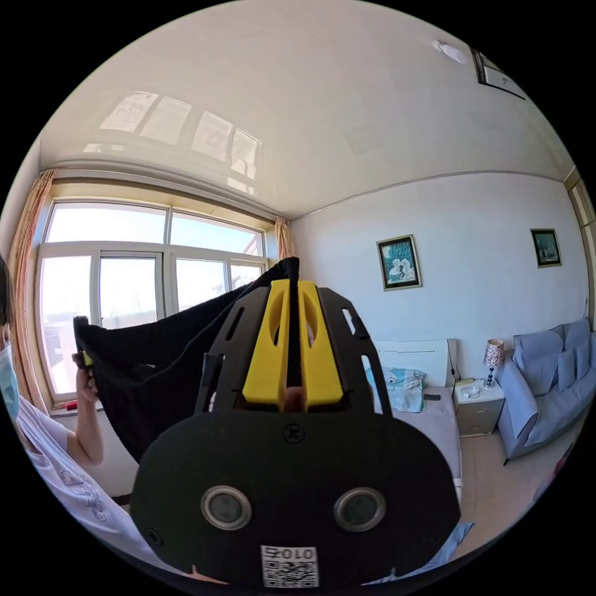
* **distance to the surface at 302,196 minus distance to the surface at 339,439 (cm):** 244
* **camera range to the surface at 300,173 (cm):** 192
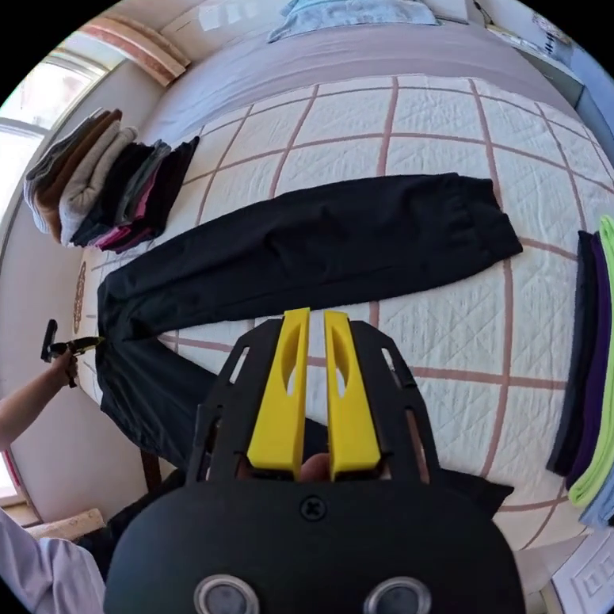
* **camera range to the surface at 205,207 (cm):** 48
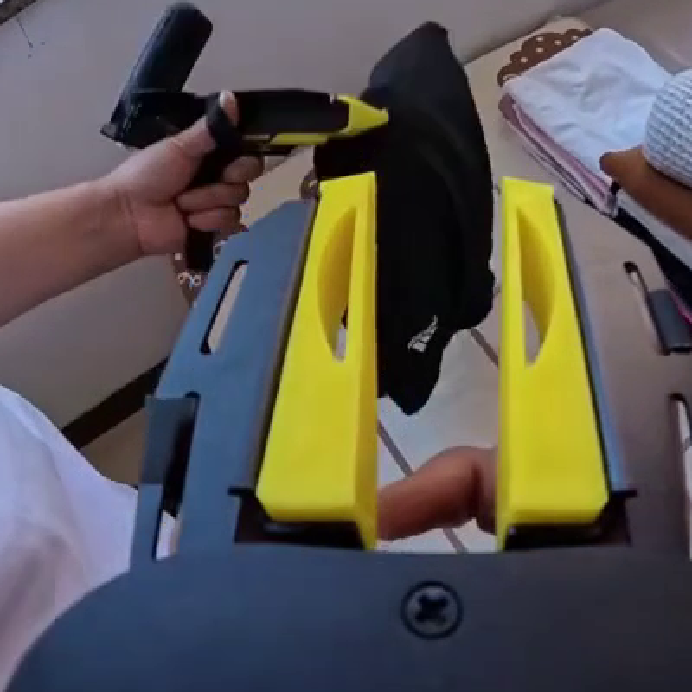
* **camera range to the surface at 615,19 (cm):** 102
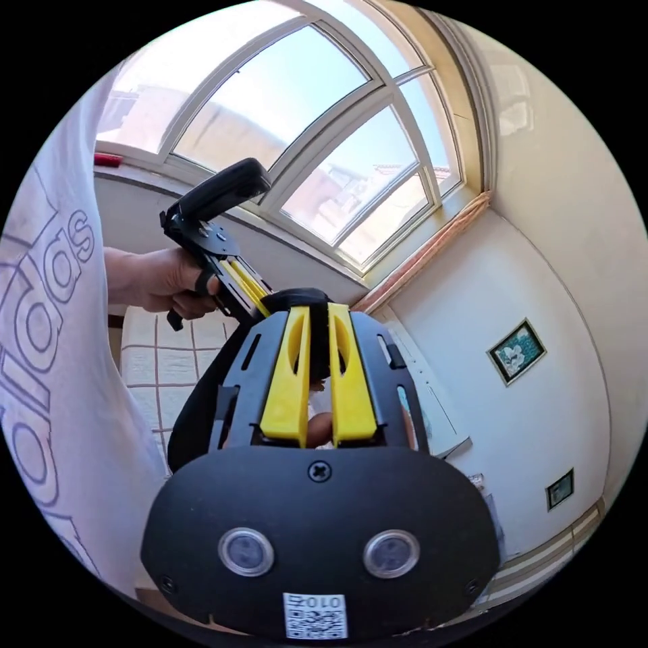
* **camera range to the surface at 320,233 (cm):** 182
